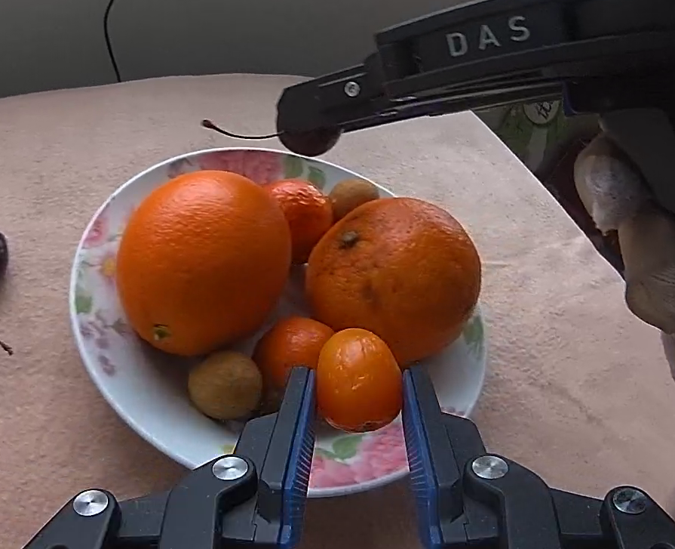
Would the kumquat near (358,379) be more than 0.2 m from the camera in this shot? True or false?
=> False.
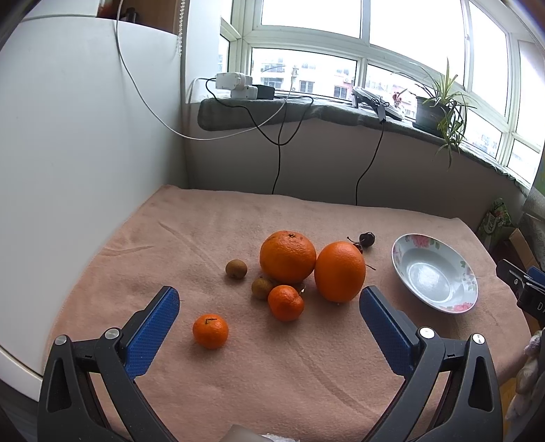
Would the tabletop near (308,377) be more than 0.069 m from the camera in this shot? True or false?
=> True.
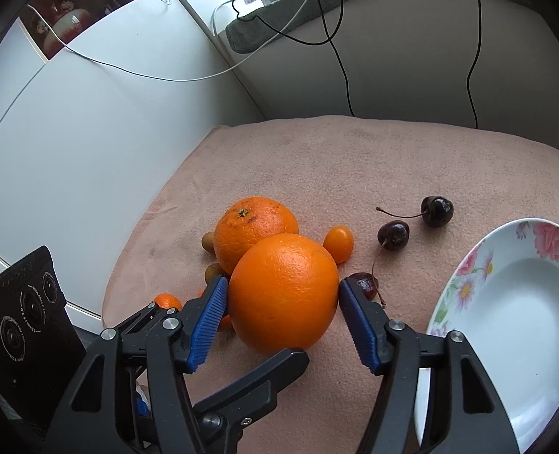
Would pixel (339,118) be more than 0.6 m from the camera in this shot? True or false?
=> False.
